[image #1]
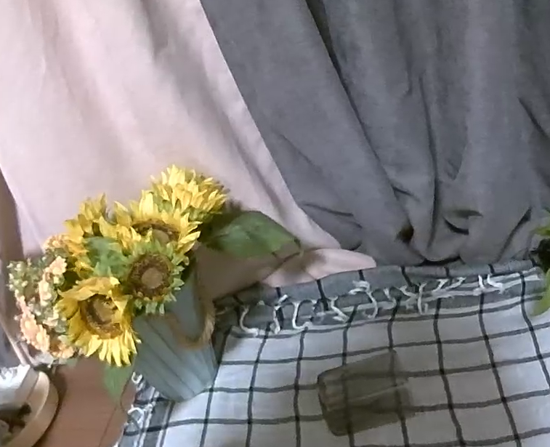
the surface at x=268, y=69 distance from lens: 51.0 cm
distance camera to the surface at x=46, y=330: 41.4 cm
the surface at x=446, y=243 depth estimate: 59.9 cm
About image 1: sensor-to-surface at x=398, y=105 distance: 50.7 cm
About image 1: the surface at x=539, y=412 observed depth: 38.3 cm
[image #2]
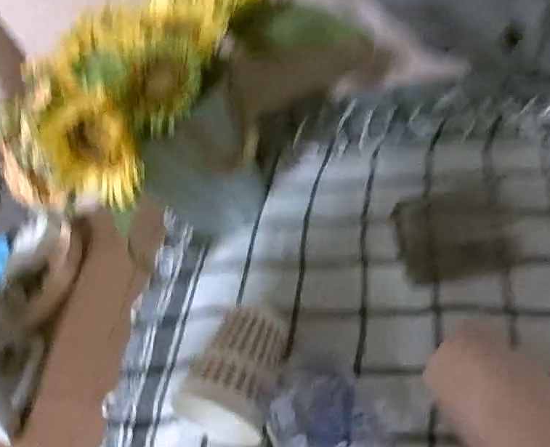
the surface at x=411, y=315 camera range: 33.6 cm
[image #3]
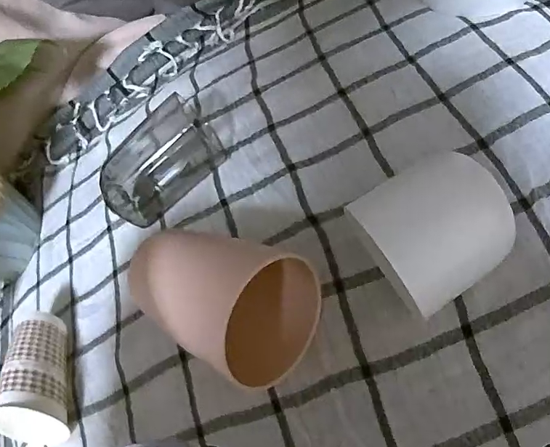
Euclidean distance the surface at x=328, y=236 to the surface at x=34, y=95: 44.5 cm
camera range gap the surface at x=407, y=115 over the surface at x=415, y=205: 11.3 cm
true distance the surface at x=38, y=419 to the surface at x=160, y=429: 10.7 cm
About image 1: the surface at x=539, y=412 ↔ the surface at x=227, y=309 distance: 45.7 cm
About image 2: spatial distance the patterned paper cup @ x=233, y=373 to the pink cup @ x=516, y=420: 18.7 cm
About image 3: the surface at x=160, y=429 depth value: 27.7 cm
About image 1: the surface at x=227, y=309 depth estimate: 66.7 cm
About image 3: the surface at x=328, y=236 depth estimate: 28.2 cm
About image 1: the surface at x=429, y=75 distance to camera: 49.7 cm
